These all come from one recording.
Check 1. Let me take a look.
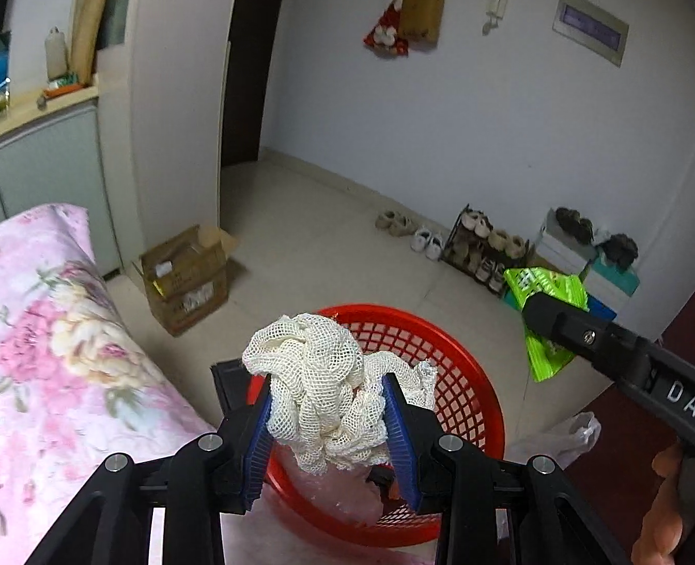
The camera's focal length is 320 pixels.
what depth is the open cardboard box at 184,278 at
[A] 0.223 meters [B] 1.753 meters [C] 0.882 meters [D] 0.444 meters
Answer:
[C]
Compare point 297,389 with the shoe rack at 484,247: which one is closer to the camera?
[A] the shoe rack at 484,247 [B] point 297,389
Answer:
[B]
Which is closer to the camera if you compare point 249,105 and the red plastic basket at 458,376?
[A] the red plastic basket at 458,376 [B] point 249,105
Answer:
[A]
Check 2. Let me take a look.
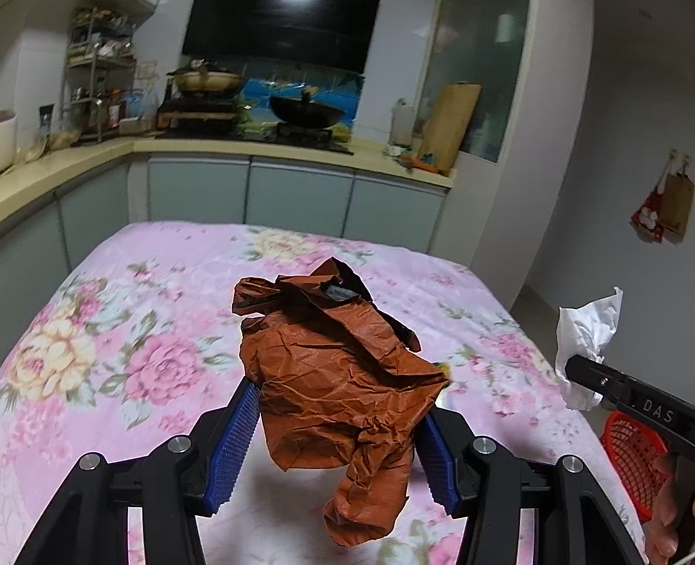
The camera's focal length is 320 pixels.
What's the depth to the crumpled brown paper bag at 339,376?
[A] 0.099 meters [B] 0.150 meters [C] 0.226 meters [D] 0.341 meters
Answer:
[A]
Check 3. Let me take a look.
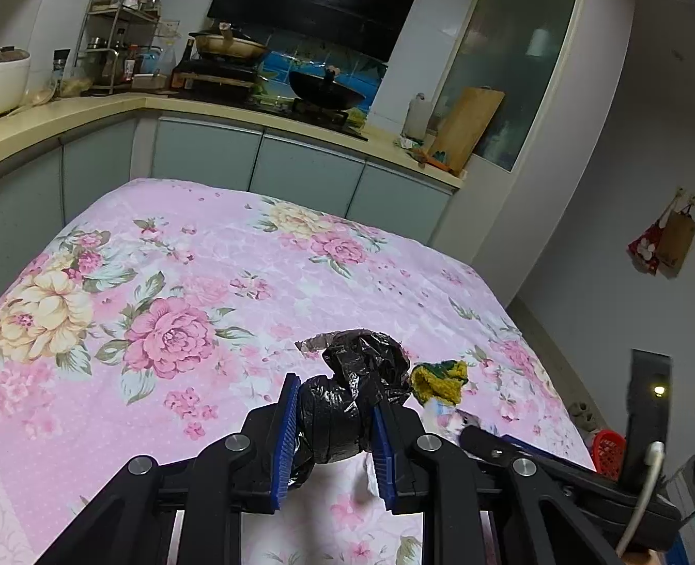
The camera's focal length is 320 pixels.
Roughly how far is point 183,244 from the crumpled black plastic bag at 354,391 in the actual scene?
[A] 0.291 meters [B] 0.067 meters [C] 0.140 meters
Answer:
[A]
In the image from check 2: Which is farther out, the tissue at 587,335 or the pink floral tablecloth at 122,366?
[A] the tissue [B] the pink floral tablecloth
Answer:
[B]
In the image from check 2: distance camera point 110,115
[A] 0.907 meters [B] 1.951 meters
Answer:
[A]
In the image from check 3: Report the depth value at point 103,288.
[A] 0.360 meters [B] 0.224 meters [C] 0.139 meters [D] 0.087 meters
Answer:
[B]
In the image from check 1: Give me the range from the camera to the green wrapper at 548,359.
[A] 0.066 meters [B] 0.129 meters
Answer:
[B]
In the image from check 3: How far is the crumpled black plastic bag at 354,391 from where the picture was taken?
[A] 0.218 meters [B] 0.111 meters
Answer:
[B]
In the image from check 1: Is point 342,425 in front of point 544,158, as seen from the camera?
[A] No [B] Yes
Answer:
[B]
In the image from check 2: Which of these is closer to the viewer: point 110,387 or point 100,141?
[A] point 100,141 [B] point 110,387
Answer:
[B]
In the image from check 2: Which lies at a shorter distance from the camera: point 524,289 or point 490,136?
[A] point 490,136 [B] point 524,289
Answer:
[A]
